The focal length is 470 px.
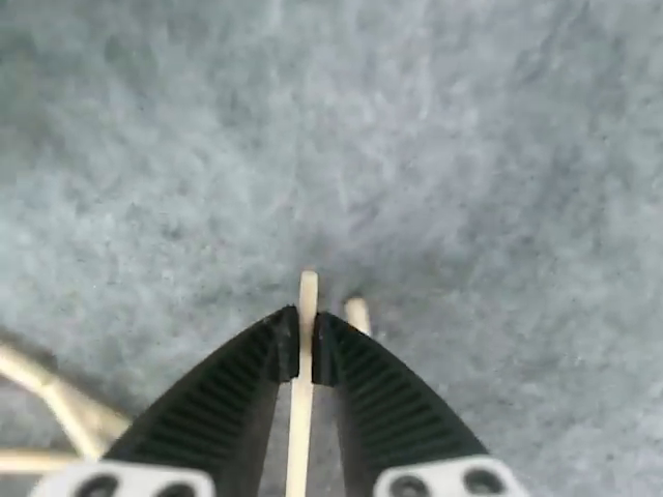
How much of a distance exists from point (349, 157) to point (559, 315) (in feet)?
0.288

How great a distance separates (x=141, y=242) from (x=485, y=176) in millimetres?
96

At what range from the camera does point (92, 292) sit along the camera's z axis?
125 millimetres

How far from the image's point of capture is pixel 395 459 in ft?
0.262

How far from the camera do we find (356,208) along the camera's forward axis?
0.130 metres

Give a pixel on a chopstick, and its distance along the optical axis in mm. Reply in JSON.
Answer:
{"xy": [308, 288], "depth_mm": 134}

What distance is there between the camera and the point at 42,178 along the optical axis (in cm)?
11.5

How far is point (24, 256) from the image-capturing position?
0.120 meters

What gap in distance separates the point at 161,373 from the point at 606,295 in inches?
5.57

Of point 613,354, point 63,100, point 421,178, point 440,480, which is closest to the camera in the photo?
point 440,480

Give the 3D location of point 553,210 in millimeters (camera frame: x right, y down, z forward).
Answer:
(68, -10, 142)

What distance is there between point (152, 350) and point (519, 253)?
0.112m

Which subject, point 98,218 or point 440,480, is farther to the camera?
point 98,218

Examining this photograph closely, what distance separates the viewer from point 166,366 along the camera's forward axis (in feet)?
0.441

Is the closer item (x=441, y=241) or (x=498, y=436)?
(x=441, y=241)

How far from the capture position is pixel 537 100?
13.0 centimetres

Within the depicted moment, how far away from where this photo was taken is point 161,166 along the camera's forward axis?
11.8cm

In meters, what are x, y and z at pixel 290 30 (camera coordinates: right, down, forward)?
(-0.009, -0.052, 0.115)
